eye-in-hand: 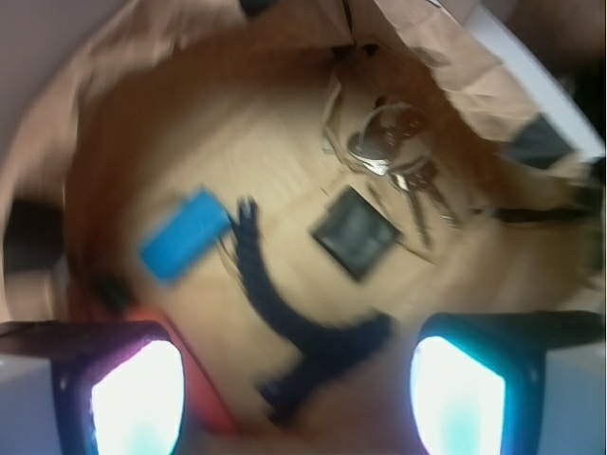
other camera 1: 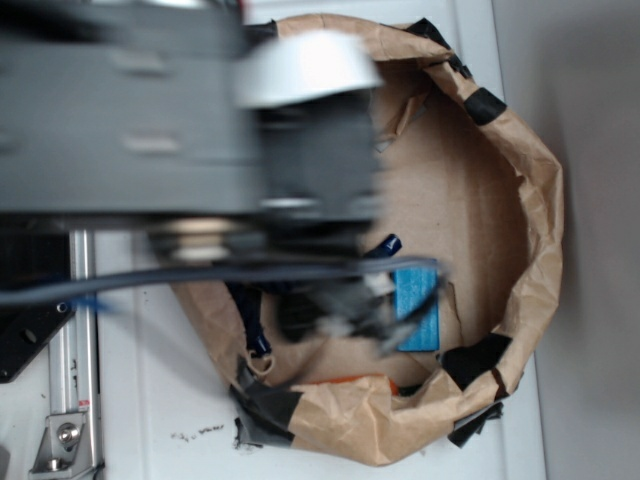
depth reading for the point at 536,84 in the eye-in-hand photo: 296 millimeters
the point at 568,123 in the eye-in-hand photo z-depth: 291 millimeters
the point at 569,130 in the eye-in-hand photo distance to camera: 291 millimeters
